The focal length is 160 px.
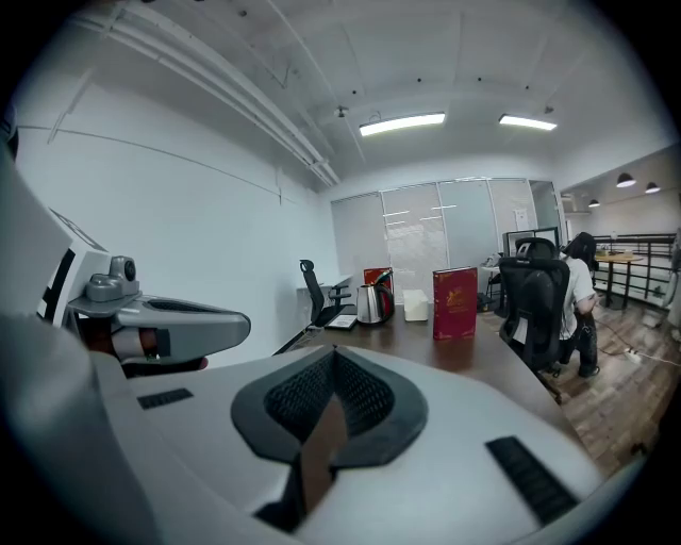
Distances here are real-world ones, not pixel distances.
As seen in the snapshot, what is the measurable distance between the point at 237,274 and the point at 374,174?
3028mm

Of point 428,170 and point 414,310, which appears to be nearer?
point 414,310

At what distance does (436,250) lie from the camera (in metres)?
2.75

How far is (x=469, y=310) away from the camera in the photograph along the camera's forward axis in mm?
509

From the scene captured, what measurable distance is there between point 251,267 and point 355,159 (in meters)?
3.00

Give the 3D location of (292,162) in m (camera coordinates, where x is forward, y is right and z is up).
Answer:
(2.511, -0.827, 1.896)

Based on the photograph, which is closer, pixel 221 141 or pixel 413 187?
pixel 221 141

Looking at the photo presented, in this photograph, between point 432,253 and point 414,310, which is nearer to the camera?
point 414,310

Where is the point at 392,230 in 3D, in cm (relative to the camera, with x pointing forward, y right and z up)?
(299.1, 103.8, 74.1)

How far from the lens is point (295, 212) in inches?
99.01

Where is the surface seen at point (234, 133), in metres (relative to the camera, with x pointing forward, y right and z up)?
(1.364, -1.226, 1.596)

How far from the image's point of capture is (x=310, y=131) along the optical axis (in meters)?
2.35

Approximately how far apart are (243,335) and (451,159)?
12.923 feet

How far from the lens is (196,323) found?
0.09 metres

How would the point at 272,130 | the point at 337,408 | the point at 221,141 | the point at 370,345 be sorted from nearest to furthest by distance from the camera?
1. the point at 337,408
2. the point at 370,345
3. the point at 221,141
4. the point at 272,130

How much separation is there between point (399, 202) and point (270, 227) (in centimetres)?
237.4

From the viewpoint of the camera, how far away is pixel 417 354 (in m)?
0.49

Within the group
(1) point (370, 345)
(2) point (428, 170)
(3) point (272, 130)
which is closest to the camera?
(1) point (370, 345)

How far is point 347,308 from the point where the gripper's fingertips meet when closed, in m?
1.05

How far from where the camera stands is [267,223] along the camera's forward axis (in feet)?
6.29

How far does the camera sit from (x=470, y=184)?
2.38 meters

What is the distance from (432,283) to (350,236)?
6.157ft

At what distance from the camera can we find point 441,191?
8.537ft

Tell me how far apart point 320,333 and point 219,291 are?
1.09 m

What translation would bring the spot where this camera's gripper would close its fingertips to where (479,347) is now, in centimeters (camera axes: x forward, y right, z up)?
(32.0, 50.4, -22.6)

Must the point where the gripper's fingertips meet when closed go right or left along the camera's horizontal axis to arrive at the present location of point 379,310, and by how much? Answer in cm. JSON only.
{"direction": "right", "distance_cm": 21.1}

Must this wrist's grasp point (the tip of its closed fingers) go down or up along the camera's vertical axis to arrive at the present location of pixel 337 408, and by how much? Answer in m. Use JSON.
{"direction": "down", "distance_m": 0.294}
